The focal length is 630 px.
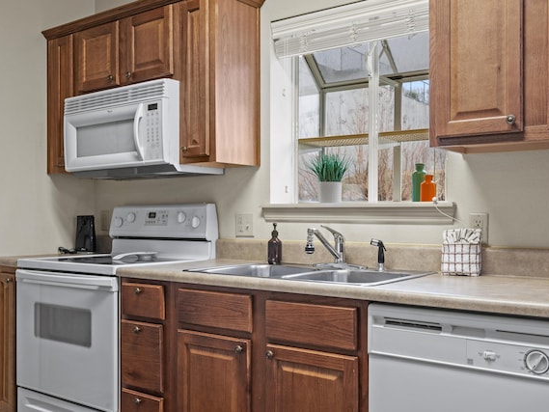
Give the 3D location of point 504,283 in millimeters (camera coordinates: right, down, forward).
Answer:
(765, 257, 2075)

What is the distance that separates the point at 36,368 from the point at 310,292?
167cm

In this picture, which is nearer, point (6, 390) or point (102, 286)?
point (102, 286)

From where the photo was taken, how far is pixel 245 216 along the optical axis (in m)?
3.08

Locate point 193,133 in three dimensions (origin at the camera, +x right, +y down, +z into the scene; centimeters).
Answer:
(-37, -33, 285)

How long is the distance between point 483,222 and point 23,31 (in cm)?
261

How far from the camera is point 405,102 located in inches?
110

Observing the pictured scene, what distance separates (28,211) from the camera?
3438 millimetres

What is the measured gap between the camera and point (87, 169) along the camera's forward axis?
3208mm

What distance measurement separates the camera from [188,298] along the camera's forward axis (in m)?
2.41

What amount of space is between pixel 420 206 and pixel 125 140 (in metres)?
1.44

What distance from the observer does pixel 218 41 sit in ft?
9.29

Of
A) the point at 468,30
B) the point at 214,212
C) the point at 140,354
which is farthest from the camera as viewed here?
the point at 214,212

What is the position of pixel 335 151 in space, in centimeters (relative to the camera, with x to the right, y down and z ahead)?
(29, -27, 303)

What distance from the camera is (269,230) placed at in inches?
118

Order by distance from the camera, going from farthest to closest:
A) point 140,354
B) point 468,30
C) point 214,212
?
point 214,212, point 140,354, point 468,30

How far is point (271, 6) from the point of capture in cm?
302

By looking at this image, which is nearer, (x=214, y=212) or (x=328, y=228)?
(x=328, y=228)

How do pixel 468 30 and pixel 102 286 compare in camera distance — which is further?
pixel 102 286

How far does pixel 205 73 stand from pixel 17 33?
126cm

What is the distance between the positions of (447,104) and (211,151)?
113cm

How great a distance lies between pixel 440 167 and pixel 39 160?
7.15 feet

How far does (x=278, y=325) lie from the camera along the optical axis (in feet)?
7.04
